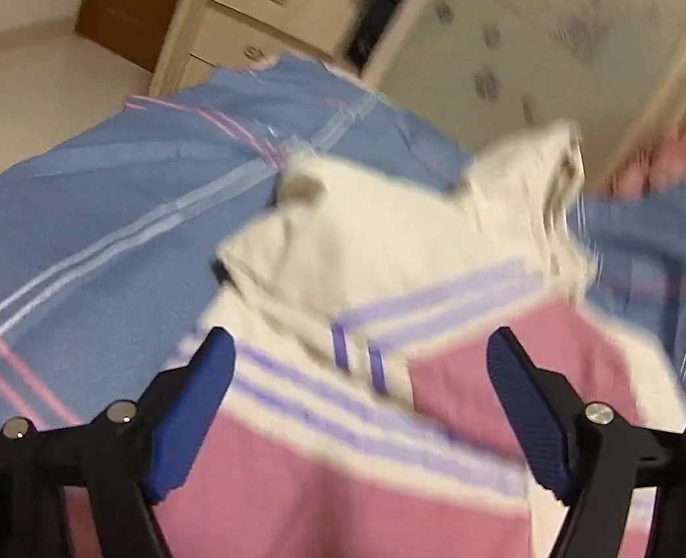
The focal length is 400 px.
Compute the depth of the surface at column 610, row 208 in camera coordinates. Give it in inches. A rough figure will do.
approximately 33 in
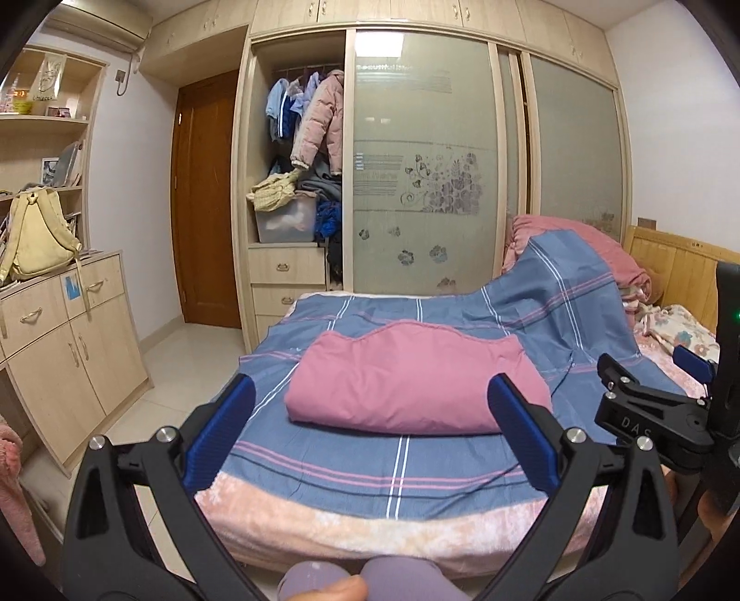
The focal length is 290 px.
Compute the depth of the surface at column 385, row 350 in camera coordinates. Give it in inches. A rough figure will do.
approximately 25 in
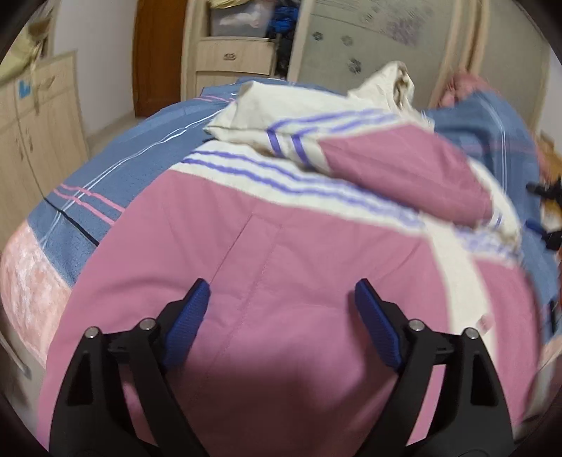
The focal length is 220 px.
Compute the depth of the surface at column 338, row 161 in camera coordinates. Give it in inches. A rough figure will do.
approximately 7 in
